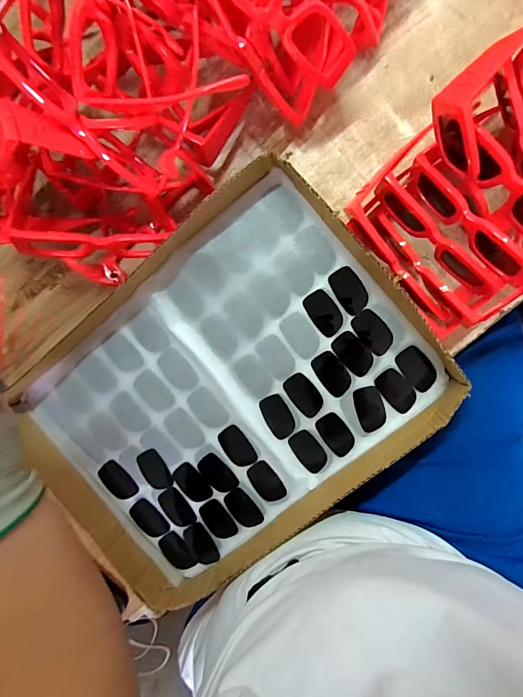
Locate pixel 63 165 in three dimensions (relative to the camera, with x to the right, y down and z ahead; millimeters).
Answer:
(-196, -182, 422)

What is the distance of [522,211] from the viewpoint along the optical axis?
372mm

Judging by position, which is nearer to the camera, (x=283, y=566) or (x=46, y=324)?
(x=283, y=566)

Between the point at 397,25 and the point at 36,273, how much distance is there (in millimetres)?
471

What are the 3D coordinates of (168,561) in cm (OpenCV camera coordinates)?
(-10.8, 25.3, 46.4)

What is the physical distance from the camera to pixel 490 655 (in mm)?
210

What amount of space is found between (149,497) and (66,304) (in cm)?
24.4

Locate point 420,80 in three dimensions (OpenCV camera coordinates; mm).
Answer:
(164, -273, 406)

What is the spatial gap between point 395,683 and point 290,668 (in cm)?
7.6

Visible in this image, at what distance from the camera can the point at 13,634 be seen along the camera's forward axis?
0.250m

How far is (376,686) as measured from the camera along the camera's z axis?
0.783ft

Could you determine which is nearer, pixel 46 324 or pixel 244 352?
pixel 244 352

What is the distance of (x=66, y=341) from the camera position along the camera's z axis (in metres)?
0.445

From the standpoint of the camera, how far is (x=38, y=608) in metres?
0.262

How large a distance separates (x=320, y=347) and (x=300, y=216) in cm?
13.9

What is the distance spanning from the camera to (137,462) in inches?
18.26

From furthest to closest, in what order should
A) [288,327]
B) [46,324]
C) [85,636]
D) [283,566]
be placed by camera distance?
1. [46,324]
2. [288,327]
3. [283,566]
4. [85,636]

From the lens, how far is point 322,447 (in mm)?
434

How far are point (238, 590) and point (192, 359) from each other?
0.800 ft

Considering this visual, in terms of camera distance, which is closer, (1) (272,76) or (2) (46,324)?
(1) (272,76)

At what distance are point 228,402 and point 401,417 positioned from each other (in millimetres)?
192

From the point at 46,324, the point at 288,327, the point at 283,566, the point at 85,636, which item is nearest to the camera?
the point at 85,636

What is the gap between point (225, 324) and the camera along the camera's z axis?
17.22 inches
